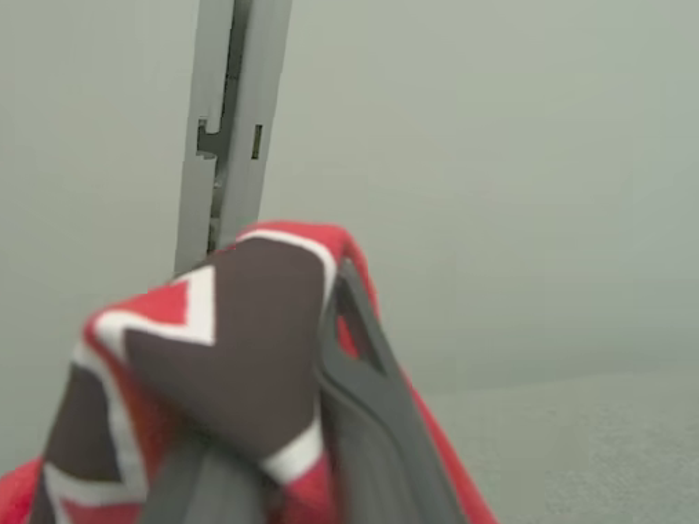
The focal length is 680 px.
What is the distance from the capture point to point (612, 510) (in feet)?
1.430

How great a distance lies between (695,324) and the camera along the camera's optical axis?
1.043 meters

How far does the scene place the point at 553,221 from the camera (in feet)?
2.774

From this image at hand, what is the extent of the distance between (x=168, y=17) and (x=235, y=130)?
0.408ft

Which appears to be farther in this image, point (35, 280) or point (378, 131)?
point (378, 131)

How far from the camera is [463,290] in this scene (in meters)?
0.838

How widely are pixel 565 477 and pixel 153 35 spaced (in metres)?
0.471

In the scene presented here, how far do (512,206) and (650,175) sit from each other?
0.200m

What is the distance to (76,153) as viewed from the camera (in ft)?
1.902

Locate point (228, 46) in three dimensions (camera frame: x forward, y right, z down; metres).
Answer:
(0.606, -0.112, -0.200)

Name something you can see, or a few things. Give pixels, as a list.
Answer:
- jersey (210, 367)

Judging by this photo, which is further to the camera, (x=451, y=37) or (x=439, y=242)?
(x=439, y=242)

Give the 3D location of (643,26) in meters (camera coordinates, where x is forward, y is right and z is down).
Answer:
(0.771, 0.327, -0.264)

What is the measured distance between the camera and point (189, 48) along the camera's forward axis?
58.8 cm

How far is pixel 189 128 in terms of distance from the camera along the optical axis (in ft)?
2.032

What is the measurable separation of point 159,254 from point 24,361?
16.9 centimetres

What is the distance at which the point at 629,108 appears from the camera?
2.670 ft
